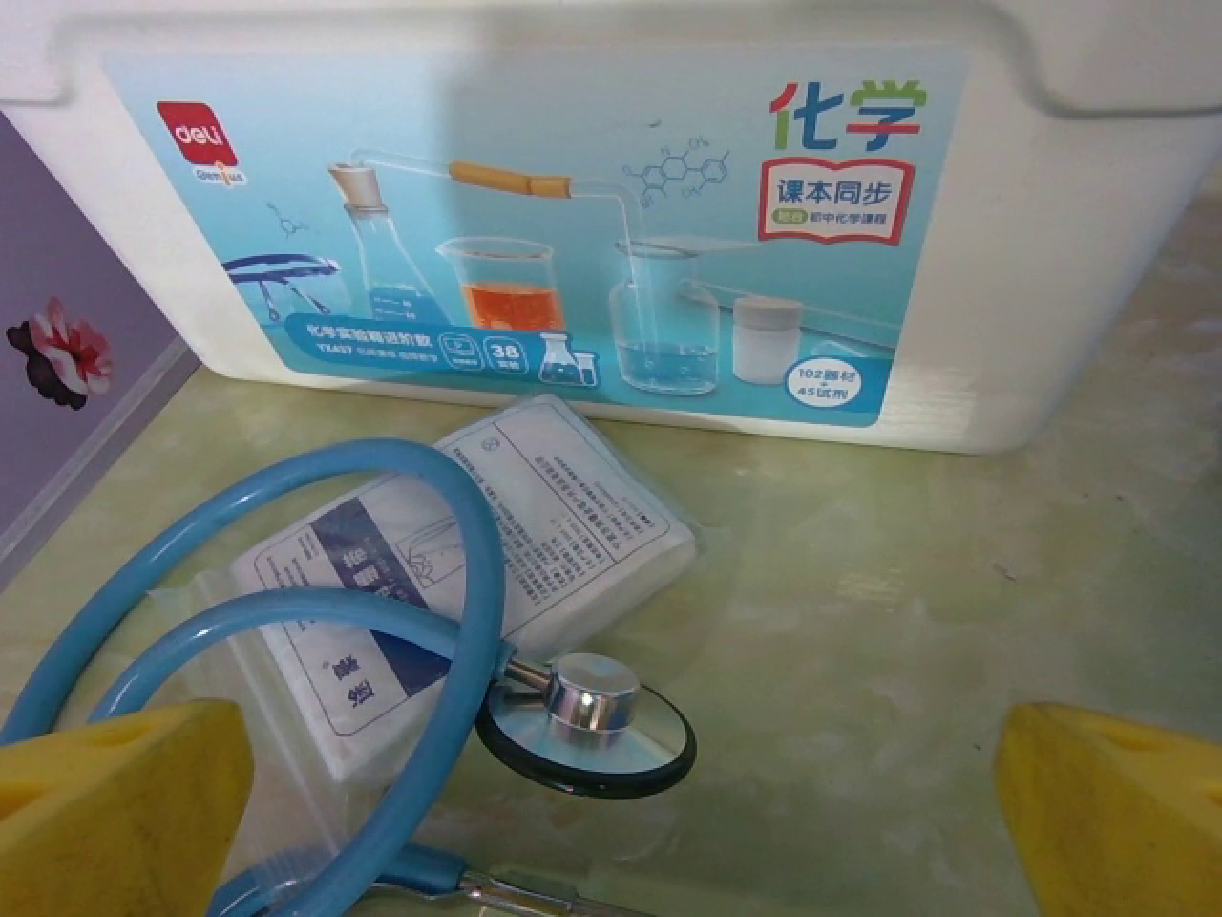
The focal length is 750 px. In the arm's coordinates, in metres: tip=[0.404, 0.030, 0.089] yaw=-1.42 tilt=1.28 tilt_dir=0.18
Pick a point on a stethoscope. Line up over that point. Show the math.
Stethoscope: pixel (575, 725)
Where the gripper would land: (648, 869)
Gap right in the image ≈ -0.013 m
Gap up in the image ≈ 0.020 m
Image right, in the arm's axes = (cos(yaw), sin(yaw)) = (cos(-1.42), sin(-1.42)) = (0.150, -0.989)
Image up, in the arm's axes = (-sin(yaw), cos(yaw)) = (0.989, 0.150)
Move = gap right × image right + gap up × image up = -0.013 × (0.150, -0.989) + 0.020 × (0.989, 0.150) = (0.018, 0.016) m
New position = tip + move = (0.404, 0.030) + (0.018, 0.016) = (0.422, 0.046) m
Distance to move = √(0.018² + 0.016²) = 0.024 m
Lined up before moving (within 0.02 m)? 0.024 ≥ 0.02, so no
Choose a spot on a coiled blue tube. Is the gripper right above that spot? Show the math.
Coiled blue tube: pixel (340, 883)
Where the gripper would land: (648, 869)
Gap right in the image ≈ -0.054 m
Gap up in the image ≈ -0.008 m
Image right, in the arm's axes = (cos(yaw), sin(yaw)) = (cos(-1.42), sin(-1.42)) = (0.150, -0.989)
Image up, in the arm's axes = (-sin(yaw), cos(yaw)) = (0.989, 0.150)
Move = gap right × image right + gap up × image up = -0.054 × (0.150, -0.989) + (-0.008) × (0.989, 0.150) = (-0.016, 0.052) m
New position = tip + move = (0.404, 0.030) + (-0.016, 0.052) = (0.388, 0.082) m
Distance to move = √((-0.016)² + 0.052²) = 0.054 m
Lined up (within 0.02 m)? 0.054 ≥ 0.02, so no
